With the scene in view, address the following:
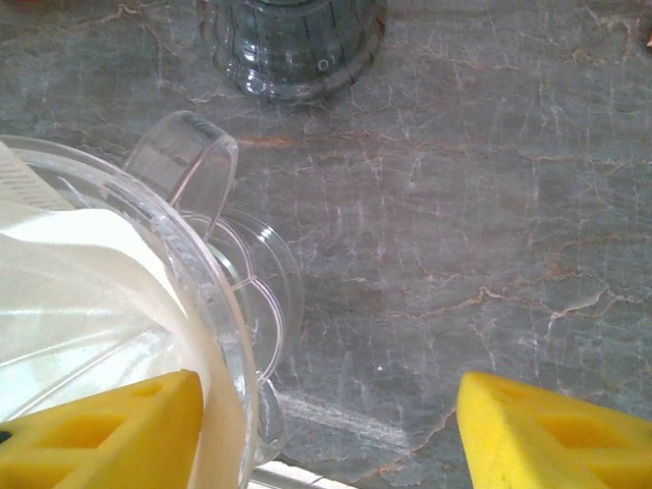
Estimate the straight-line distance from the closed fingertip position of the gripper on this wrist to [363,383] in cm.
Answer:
16.4

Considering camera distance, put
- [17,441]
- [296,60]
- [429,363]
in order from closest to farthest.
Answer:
[17,441], [296,60], [429,363]

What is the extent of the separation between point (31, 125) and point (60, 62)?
44 mm

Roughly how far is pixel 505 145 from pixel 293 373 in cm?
19.5

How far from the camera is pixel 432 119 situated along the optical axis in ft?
0.821

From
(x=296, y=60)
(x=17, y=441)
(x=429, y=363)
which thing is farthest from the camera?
(x=429, y=363)

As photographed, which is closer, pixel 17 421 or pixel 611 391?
pixel 17 421

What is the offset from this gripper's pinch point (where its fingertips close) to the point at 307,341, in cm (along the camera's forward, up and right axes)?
(15.4, -2.7, -1.5)

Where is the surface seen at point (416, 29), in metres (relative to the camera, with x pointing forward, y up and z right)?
(0.251, 0.135, 0.055)

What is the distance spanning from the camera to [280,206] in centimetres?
24.9

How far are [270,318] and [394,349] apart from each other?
8.0 cm

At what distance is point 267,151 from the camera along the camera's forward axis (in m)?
0.249

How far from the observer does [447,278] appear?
249mm

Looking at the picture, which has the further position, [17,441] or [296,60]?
[296,60]

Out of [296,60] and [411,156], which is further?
[411,156]

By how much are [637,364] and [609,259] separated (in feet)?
0.223

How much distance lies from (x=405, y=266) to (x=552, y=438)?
187 millimetres

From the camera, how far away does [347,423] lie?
247 millimetres

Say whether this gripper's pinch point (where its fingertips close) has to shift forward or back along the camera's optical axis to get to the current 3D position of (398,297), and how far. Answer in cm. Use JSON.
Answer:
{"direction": "forward", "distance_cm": 15.5}

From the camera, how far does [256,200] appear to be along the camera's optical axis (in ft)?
0.817

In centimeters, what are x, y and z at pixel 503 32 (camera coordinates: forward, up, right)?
(25.1, 13.3, 11.1)

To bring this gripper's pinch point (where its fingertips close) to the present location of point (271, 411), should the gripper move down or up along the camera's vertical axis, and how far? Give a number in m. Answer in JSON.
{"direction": "down", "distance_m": 0.071}

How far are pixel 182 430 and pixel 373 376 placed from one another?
0.594 feet

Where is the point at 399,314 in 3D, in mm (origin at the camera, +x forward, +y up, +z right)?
(248, -46, 43)

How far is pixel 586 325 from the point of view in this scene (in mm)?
248

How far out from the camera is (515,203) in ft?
0.819

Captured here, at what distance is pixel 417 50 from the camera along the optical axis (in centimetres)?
25.1
